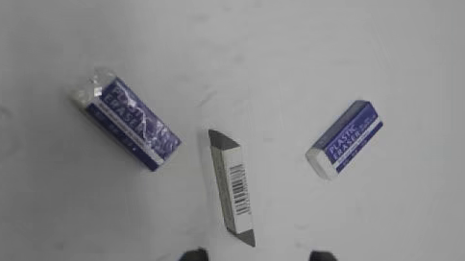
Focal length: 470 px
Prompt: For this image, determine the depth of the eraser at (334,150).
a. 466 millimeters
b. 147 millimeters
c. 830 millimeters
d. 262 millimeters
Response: d. 262 millimeters

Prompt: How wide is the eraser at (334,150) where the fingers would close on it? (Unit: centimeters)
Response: 2.1 centimeters

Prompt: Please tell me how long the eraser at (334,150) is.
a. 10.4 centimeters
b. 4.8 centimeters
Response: b. 4.8 centimeters

